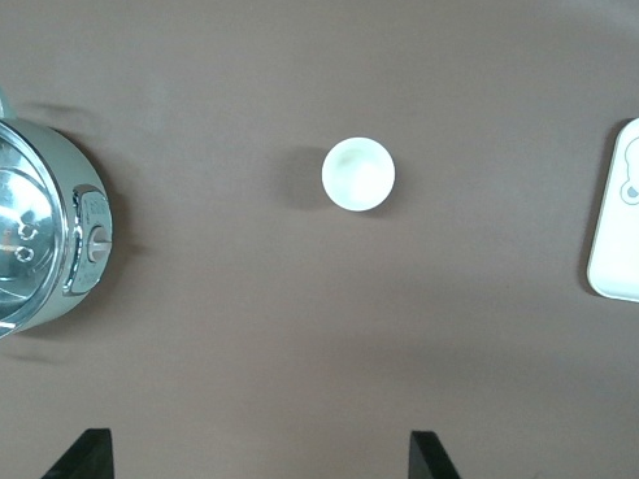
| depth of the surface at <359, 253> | 631 mm |
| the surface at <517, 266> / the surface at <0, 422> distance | 700 mm |
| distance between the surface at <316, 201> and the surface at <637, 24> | 432 mm |
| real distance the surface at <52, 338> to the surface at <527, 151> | 642 mm |
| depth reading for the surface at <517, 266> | 640 mm |
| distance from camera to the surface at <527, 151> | 631 mm |
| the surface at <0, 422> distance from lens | 628 mm |
